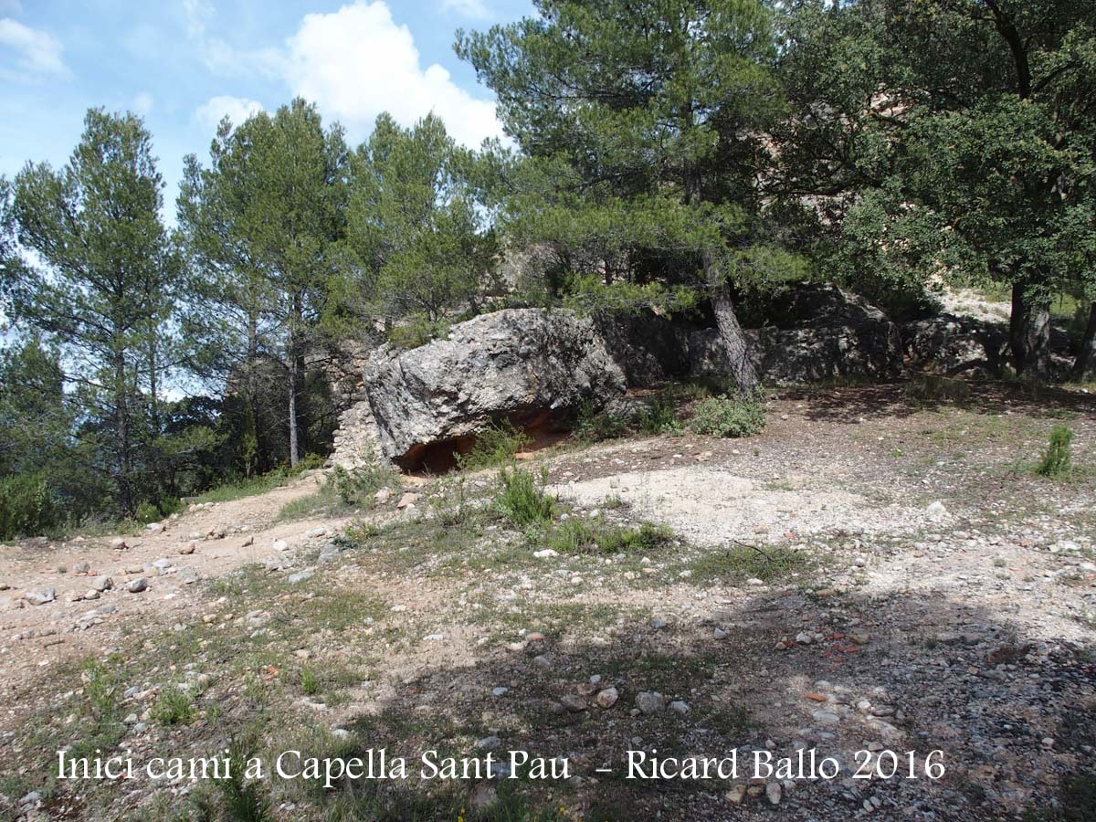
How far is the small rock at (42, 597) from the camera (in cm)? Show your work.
Edges: (24, 599), (55, 594)
Physical size ~ 29.6 cm
Size in the image = sqrt((55 - 24)**2 + (599 - 594)**2) = 31 px
Focal length ~ 650 px
Distance from the camera = focal length * physical size / size in the image = 650 * 29.6 / 31 = 620.6 cm
